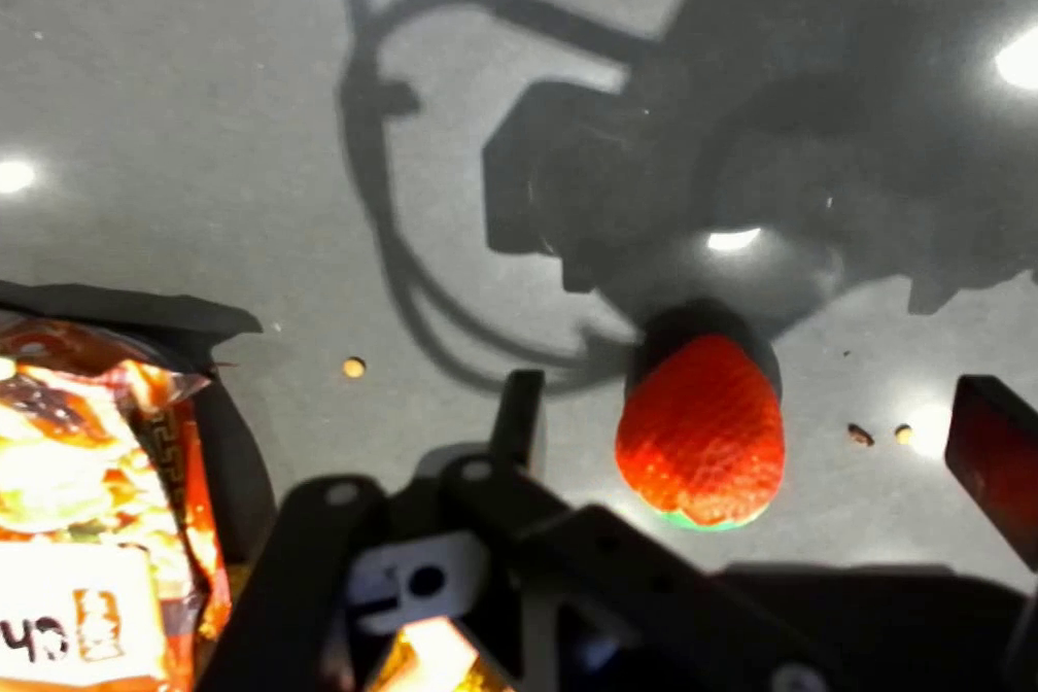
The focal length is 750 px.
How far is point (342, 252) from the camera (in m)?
0.215
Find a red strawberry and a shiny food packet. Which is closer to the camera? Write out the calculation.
Red strawberry: pixel (703, 435), depth ≈ 18.4 cm
Shiny food packet: pixel (46, 465), depth ≈ 20.9 cm
Comparison: 18.4 < 20.9
Answer: red strawberry
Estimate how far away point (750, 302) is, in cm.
21.1
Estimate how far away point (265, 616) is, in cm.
8.4
